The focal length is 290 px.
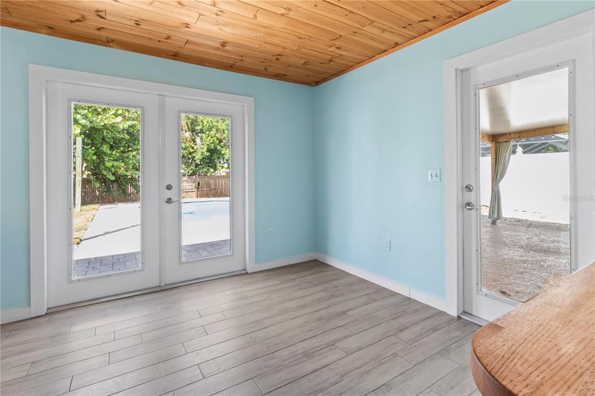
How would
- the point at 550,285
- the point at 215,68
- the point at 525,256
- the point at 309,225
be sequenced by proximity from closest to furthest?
the point at 550,285, the point at 525,256, the point at 215,68, the point at 309,225

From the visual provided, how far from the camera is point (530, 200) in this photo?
206 cm

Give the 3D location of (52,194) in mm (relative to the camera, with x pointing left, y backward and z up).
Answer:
(2215, -2617, 34)

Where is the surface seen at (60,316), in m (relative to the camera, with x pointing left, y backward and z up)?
(2.04, -2.49, -1.02)

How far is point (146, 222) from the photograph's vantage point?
3020 mm

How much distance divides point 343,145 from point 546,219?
6.92 ft

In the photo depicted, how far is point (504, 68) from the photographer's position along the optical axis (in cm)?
214

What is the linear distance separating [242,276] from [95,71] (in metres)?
2.56

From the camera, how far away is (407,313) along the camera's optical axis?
2.46 m

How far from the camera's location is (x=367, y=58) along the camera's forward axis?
3104mm

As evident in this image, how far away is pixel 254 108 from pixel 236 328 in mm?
2485

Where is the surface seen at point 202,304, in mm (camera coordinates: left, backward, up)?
(885, -2695, -993)

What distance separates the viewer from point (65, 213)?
8.75ft

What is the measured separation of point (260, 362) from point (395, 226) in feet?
5.95

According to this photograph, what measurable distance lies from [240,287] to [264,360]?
4.26 feet

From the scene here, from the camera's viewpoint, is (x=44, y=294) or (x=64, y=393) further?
(x=44, y=294)

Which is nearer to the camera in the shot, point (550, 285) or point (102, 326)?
point (550, 285)

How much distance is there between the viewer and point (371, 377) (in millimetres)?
1696

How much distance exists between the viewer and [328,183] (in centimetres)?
386

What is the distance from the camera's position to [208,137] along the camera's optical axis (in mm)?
3338

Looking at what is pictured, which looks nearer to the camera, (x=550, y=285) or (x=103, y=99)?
(x=550, y=285)

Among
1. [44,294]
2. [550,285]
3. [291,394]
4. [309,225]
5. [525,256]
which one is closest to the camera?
[550,285]

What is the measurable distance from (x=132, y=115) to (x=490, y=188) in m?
3.35
